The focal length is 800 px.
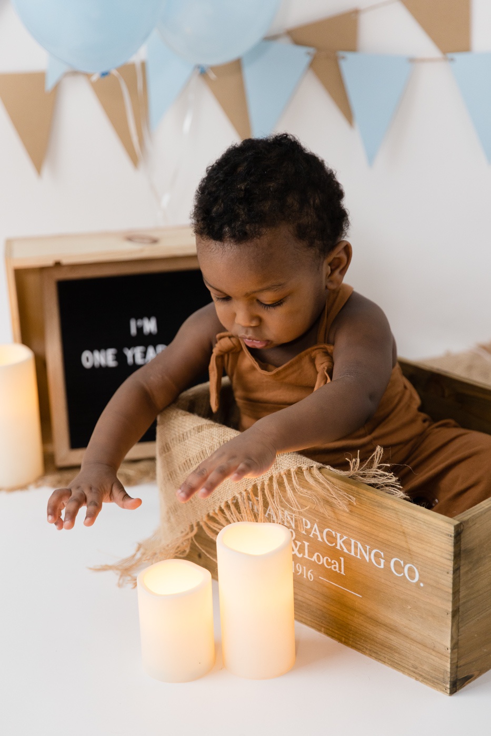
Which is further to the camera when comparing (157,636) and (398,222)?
(398,222)

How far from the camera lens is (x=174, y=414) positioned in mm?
1021

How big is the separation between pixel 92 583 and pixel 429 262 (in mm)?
1083

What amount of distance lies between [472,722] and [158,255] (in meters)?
0.85

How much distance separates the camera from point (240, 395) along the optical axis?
1.09 meters

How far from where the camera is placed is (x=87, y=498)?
34.2 inches

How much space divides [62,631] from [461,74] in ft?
4.13

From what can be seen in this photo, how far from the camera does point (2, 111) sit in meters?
1.56

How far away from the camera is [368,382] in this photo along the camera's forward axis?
36.2 inches

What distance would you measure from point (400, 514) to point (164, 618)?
25cm

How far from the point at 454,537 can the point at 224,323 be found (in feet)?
1.22

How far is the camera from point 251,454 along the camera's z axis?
78 centimetres

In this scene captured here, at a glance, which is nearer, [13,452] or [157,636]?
[157,636]

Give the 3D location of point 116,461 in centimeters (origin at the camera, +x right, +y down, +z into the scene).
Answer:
(-15, 11, 96)

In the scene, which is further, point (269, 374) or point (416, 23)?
point (416, 23)

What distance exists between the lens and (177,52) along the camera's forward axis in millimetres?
1443

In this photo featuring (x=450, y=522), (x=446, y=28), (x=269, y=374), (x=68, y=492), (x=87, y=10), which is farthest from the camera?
(x=446, y=28)

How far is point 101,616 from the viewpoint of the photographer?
96 centimetres

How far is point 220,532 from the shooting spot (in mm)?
826

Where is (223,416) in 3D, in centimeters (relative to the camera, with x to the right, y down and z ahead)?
(-3, 7, 115)

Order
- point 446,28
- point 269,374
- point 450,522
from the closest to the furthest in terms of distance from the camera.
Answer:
point 450,522 < point 269,374 < point 446,28

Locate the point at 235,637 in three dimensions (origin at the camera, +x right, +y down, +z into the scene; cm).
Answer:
(-1, 28, 82)

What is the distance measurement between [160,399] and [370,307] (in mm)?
298
